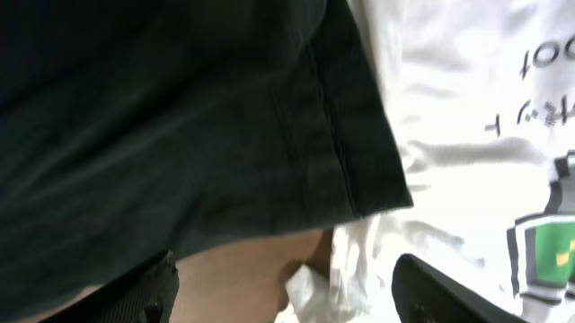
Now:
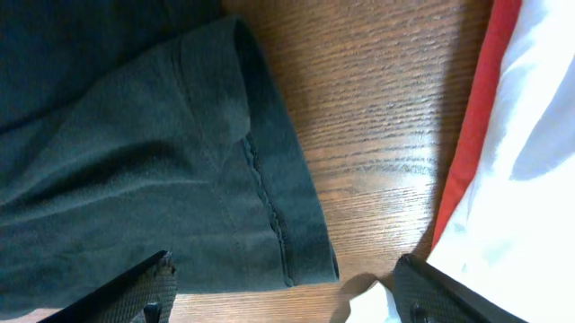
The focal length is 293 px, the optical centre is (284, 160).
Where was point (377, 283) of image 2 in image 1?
[303, 266]
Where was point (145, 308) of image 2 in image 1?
on the gripper
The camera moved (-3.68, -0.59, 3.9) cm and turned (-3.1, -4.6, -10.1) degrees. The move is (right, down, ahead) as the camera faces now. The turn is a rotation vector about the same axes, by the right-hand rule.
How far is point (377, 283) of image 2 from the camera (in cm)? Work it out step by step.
Same point in image 1: (303, 266)
Lens distortion: small
Corrected for the turn = (303, 266) rotated by (3.1, 4.6, 10.1) degrees = (309, 253)
Disparity in x = 309 - 377 = -68 px
Pixels from centre = 309 - 284 = 25 px
Depth = (focal length * move right - pixels from centre * move ahead) / disparity = (293 * (-3.68) - 25 * 3.9) / (-68) = (-1078.24 - 97.5) / (-68) = -1175.74 / (-68) = 17.3 cm
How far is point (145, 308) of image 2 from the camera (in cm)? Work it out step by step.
Same point in image 1: it moves with the camera, so can't triangulate
Estimated depth: about 7.6 cm
